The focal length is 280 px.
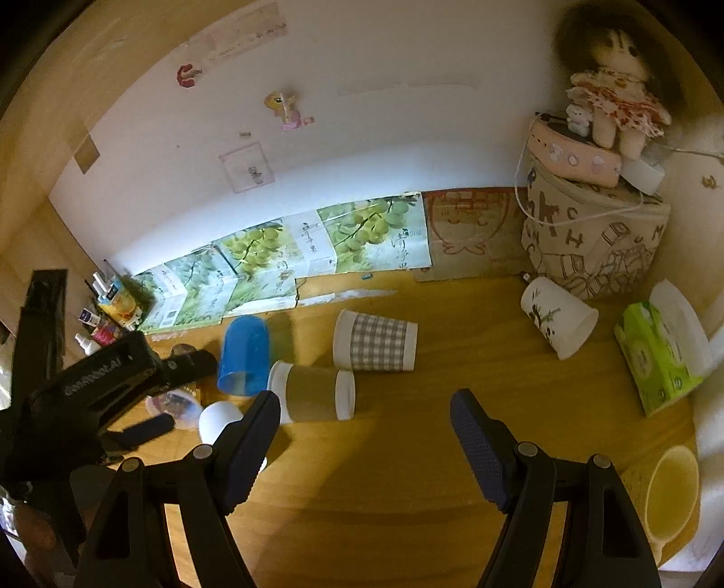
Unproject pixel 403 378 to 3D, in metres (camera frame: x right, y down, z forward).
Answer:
(0.042, 0.067, 0.313)

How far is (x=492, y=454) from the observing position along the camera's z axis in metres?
0.07

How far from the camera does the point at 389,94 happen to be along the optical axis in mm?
251

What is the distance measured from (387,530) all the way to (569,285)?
1.157 ft

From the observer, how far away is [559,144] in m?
0.20

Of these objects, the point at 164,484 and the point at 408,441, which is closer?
the point at 164,484

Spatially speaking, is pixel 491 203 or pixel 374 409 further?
pixel 491 203

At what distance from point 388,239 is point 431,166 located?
0.14m

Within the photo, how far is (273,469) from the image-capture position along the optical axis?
27.7cm

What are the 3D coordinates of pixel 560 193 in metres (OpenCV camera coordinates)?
(0.213, -0.138, 0.231)

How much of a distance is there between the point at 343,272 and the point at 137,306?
0.53 metres

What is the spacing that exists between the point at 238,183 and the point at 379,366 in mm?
329

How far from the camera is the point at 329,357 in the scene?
1.158ft

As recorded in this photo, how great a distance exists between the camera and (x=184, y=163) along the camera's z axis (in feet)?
1.01

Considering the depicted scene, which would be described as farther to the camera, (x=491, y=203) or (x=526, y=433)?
(x=491, y=203)

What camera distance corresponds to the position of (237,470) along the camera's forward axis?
2.78 inches

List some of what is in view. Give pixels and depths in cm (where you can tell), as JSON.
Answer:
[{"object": "green tissue pack", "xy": [656, 353]}, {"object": "small white printed cup", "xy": [557, 317], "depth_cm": 25.0}, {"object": "checked cup", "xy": [376, 342], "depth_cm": 28.3}, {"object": "patterned fabric box", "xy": [593, 240], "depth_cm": 23.0}, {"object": "yellow mug", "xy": [670, 489]}, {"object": "brown cup", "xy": [312, 391], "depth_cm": 26.5}]

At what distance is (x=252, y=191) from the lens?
362mm
